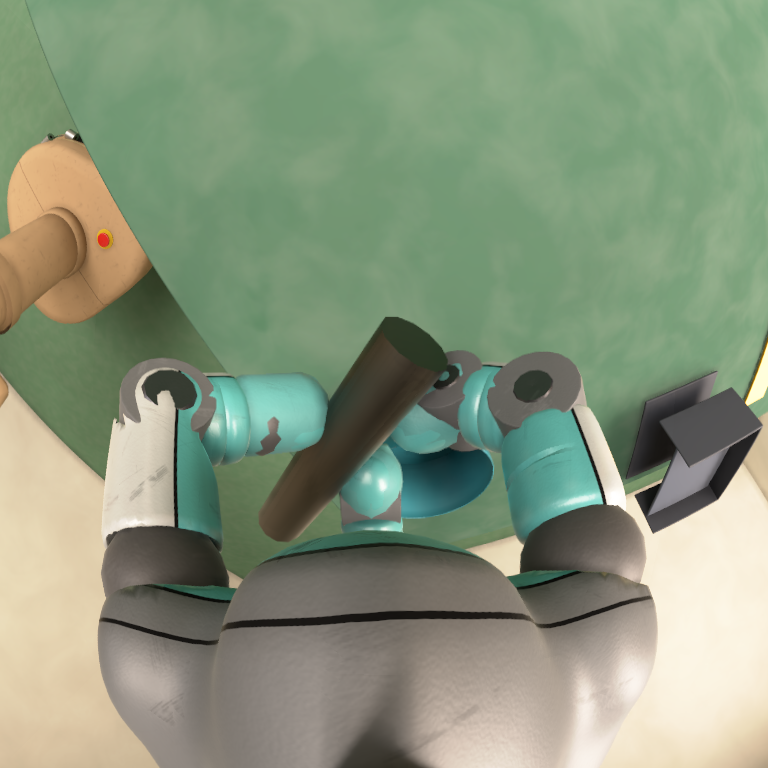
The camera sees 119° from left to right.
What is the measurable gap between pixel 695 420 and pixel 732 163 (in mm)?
237

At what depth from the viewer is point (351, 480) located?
0.116 meters

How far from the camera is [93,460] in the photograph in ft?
4.787

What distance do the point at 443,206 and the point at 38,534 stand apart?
197.8cm

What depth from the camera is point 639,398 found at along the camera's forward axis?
0.310 m

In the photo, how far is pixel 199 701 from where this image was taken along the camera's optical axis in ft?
0.097

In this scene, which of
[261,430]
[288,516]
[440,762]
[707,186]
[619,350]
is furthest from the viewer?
[619,350]

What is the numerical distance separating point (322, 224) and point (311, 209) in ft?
0.037

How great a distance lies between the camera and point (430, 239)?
0.684 ft

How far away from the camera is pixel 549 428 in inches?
2.70

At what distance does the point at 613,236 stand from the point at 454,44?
160 millimetres

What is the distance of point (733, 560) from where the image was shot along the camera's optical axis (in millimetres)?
1317

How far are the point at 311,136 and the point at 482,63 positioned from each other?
0.102 meters

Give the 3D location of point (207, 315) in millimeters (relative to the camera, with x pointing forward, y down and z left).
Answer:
(229, -47, 120)

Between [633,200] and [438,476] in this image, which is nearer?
[633,200]

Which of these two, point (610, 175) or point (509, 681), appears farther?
point (610, 175)

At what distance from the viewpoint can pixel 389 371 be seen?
3.34 inches

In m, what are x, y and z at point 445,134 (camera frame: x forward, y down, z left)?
(0.168, -0.136, -0.033)

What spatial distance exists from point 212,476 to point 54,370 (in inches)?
66.07

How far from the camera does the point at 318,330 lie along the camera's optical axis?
0.244m

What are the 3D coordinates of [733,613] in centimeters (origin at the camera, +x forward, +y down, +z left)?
(111.1, 129.1, -196.5)

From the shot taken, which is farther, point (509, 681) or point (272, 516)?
point (272, 516)

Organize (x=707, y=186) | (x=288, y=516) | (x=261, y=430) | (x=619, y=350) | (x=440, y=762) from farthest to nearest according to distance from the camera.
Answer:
(x=619, y=350) > (x=707, y=186) > (x=288, y=516) > (x=261, y=430) > (x=440, y=762)
